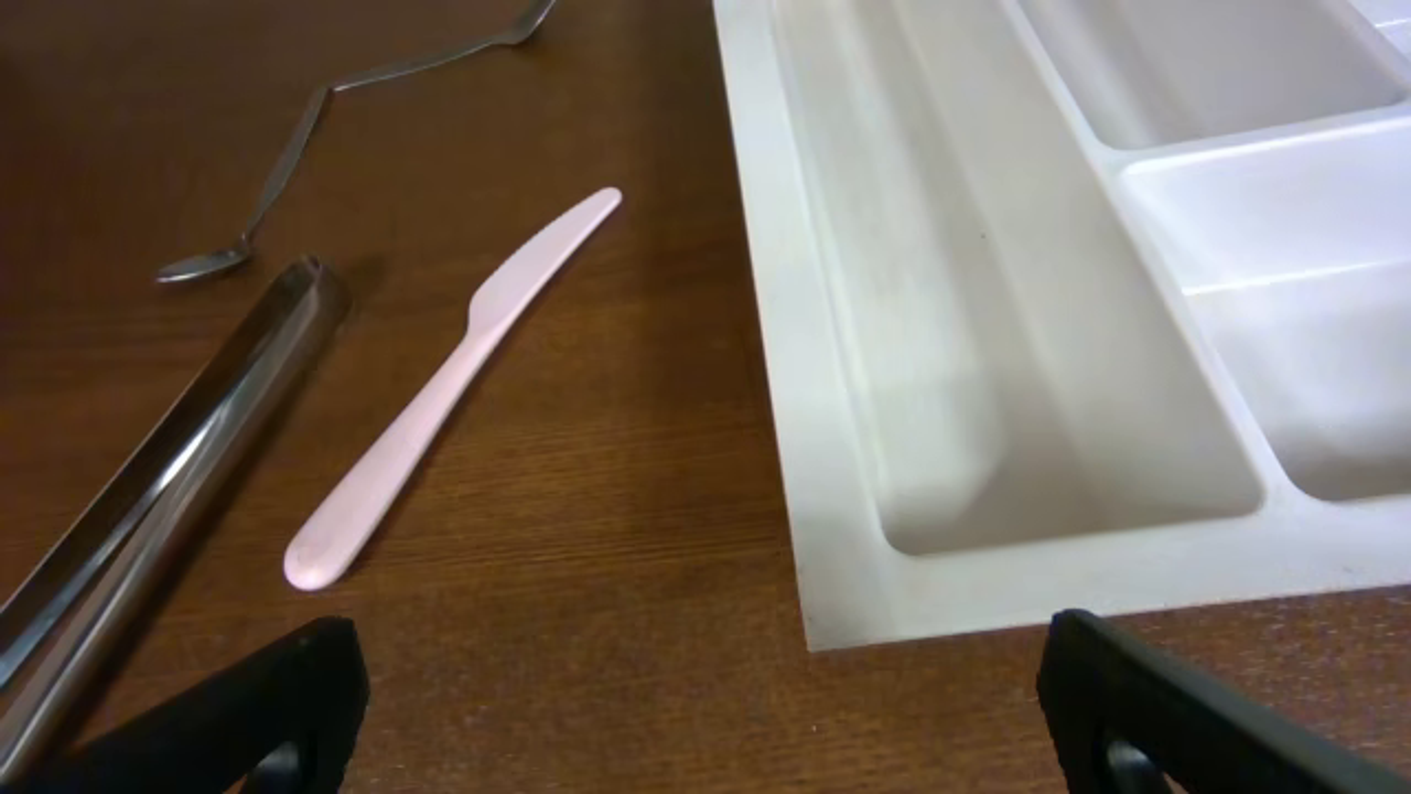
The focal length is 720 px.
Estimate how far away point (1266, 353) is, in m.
0.205
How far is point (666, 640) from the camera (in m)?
0.190
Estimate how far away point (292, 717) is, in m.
0.079
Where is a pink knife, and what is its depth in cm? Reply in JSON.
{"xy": [340, 526], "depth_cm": 21.8}
